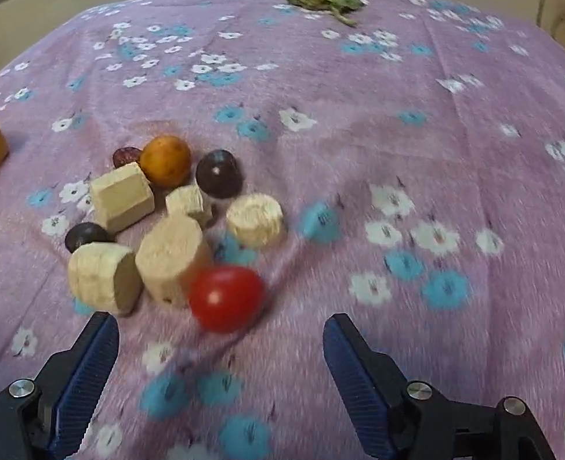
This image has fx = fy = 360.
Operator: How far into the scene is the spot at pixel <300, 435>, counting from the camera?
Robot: 12.7 centimetres.
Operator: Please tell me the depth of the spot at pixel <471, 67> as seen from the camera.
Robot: 30.9 centimetres.
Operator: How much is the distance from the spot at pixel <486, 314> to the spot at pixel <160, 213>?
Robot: 18.6 centimetres.
